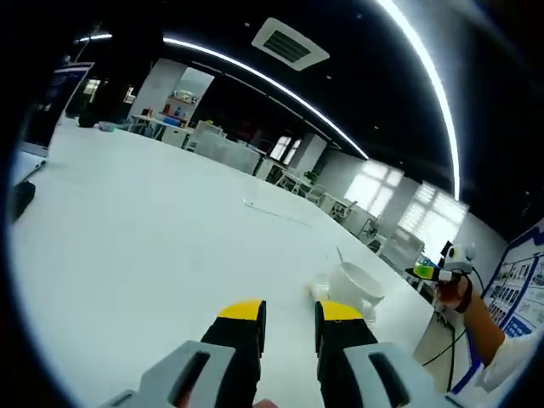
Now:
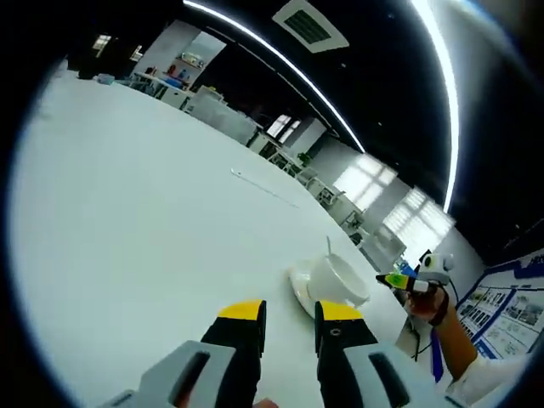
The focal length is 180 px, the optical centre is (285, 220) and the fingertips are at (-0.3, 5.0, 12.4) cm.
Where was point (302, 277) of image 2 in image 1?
[321, 288]
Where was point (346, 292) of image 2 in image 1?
[363, 294]
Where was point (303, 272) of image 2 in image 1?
[320, 283]
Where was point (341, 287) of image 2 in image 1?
[357, 290]
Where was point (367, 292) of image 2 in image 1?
[383, 291]
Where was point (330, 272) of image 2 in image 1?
[345, 279]
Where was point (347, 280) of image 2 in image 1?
[362, 283]
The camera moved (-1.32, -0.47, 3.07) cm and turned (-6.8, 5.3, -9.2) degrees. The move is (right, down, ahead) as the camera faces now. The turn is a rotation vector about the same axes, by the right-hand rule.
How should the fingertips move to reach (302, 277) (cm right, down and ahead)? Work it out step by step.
In image 1: (321, 288)
Lens distortion: too large to triangulate
Estimated depth ≈ 28.4 cm
Right of the camera ≈ 2.7 cm
Down from the camera ≈ 9.3 cm
Offset = (right, down, depth) - fingertips = (2.7, 9.3, 28.4) - (-0.3, 5.0, 12.4) = (3.0, 4.3, 16.0) cm
Would the fingertips close on that exact spot? no
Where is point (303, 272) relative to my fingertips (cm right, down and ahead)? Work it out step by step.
In image 1: (320, 283)
Lens distortion: too large to triangulate
Estimated depth ≈ 29.7 cm
Right of the camera ≈ 3.0 cm
Down from the camera ≈ 8.8 cm
Offset = (right, down, depth) - fingertips = (3.0, 8.8, 29.7) - (-0.3, 5.0, 12.4) = (3.3, 3.8, 17.3) cm
Would the fingertips close on that exact spot? no
